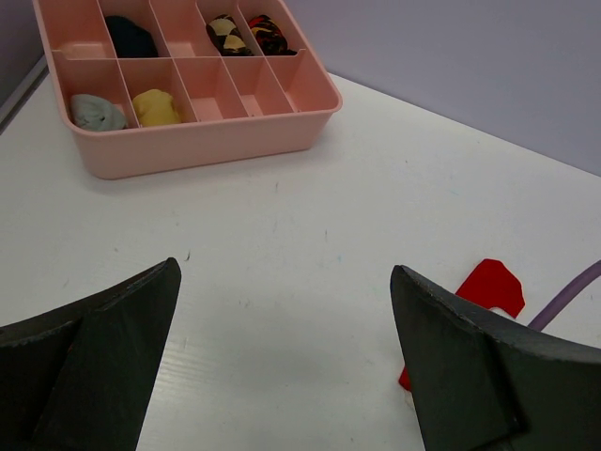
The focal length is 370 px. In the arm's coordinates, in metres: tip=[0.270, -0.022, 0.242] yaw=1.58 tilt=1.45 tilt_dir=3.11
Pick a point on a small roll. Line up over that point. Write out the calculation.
Small roll: at (95, 113)
Where the gripper would land: (209, 374)
Gap right in the image ≈ -0.159 m
Gap up in the image ≈ 0.240 m
Image right, in the arm's axes = (cos(yaw), sin(yaw)) = (cos(1.58), sin(1.58)) = (-0.009, 1.000)
Image up, in the arm's axes = (-sin(yaw), cos(yaw)) = (-1.000, -0.009)
Move = gap right × image right + gap up × image up = -0.159 × (-0.009, 1.000) + 0.240 × (-1.000, -0.009) = (-0.239, -0.161) m
Goal = tip + move = (0.270, -0.022) + (-0.239, -0.161) = (0.031, -0.183) m
Length of the move = √((-0.239)² + (-0.161)²) = 0.288 m
Lined up before the move (within 0.02 m)? 0.288 ≥ 0.02, so no
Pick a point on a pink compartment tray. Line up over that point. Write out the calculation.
Pink compartment tray: at (240, 102)
Where the gripper would land: (209, 374)
Gap right in the image ≈ -0.011 m (as if seen from straight overhead; perspective puts the point's pixel right of the landing spot)
Gap up in the image ≈ 0.308 m
Image right, in the arm's axes = (cos(yaw), sin(yaw)) = (cos(1.58), sin(1.58)) = (-0.009, 1.000)
Image up, in the arm's axes = (-sin(yaw), cos(yaw)) = (-1.000, -0.009)
Move = gap right × image right + gap up × image up = -0.011 × (-0.009, 1.000) + 0.308 × (-1.000, -0.009) = (-0.308, -0.014) m
Goal = tip + move = (0.270, -0.022) + (-0.308, -0.014) = (-0.038, -0.036) m
Length of the move = √((-0.308)² + (-0.014)²) = 0.308 m
Lined up before the move (within 0.02 m)? 0.308 ≥ 0.02, so no
